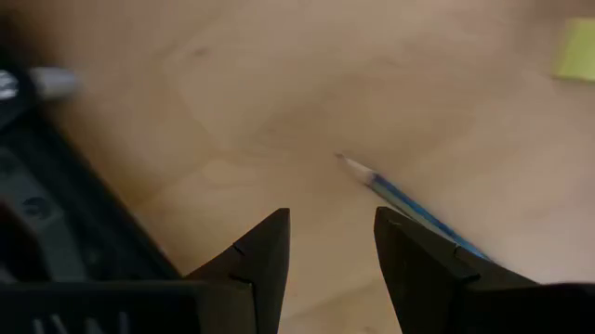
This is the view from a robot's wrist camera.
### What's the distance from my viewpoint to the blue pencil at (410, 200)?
It's roughly 14.4 centimetres from the lens.

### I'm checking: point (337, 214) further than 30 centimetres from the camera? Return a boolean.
False

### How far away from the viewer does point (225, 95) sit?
It's about 13.3 centimetres away.

